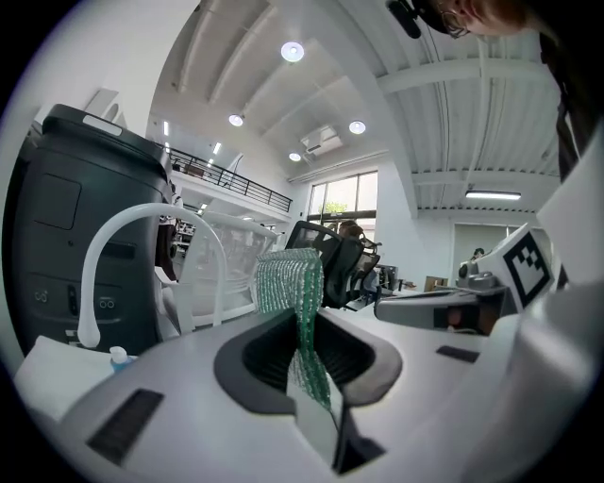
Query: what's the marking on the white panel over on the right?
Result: it's a black and white square marker with a blocky pattern, like a fiducial tag.
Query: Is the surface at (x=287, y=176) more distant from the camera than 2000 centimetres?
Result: No
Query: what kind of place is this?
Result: a bright indoor office or workshop with a high ceiling
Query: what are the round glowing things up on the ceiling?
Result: they're ceiling lights.
